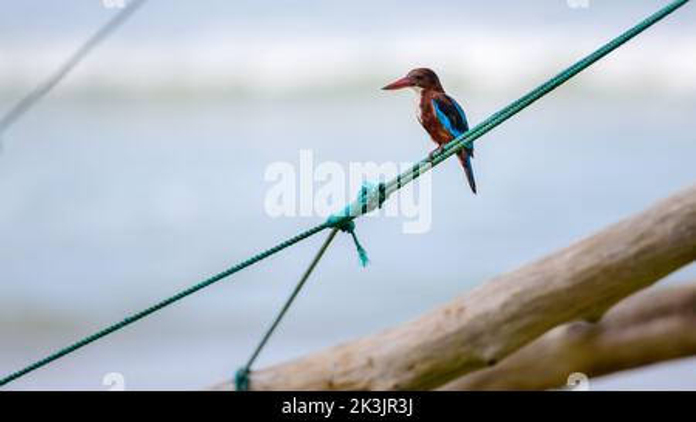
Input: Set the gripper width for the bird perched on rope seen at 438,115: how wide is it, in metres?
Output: The bird perched on rope seen at 438,115: about 0.071 m.
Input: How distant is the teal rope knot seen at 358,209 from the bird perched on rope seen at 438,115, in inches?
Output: Roughly 10.6 in in a straight line.
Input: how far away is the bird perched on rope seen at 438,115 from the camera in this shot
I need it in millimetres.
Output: 2665 mm.
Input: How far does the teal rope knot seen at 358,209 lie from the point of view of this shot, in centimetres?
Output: It's about 249.5 cm away.
